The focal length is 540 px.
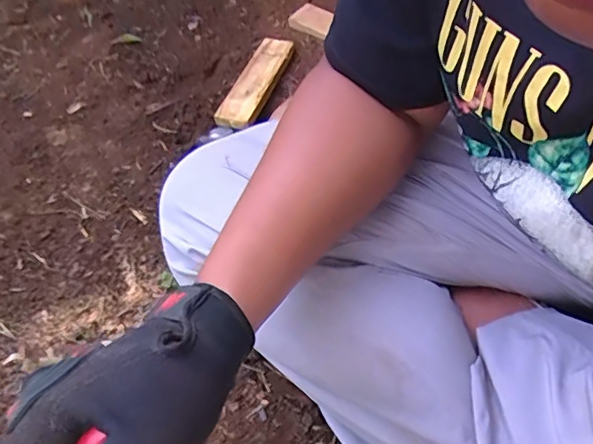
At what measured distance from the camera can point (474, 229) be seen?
43.4cm

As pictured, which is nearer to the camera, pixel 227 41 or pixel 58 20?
pixel 227 41

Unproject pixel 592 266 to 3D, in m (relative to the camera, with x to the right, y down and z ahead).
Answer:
(0.160, 0.024, 0.292)

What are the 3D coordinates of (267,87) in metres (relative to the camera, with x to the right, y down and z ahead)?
(-0.050, -0.237, 0.951)

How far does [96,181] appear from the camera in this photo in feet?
2.693

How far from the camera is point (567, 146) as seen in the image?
0.927 ft

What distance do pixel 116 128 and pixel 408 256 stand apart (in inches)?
25.89

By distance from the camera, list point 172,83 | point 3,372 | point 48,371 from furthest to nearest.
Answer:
point 172,83, point 3,372, point 48,371

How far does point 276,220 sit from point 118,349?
0.133 m

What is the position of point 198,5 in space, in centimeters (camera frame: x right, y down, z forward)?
(-21.4, -47.5, 118.1)

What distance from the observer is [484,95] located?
303 mm

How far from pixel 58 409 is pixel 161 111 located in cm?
78.4

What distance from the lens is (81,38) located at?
46.75 inches

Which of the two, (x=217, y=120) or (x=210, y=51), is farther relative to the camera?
(x=210, y=51)

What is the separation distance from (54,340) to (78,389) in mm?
411

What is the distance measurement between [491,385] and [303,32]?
82.5 cm

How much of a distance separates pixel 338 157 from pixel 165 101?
2.234ft

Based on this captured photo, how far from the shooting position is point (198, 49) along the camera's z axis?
109.2 centimetres

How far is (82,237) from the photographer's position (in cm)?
73.9

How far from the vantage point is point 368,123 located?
0.398m

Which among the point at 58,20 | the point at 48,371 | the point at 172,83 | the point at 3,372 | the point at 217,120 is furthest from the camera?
the point at 58,20

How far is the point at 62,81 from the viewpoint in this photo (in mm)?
1057

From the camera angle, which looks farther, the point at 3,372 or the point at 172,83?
the point at 172,83
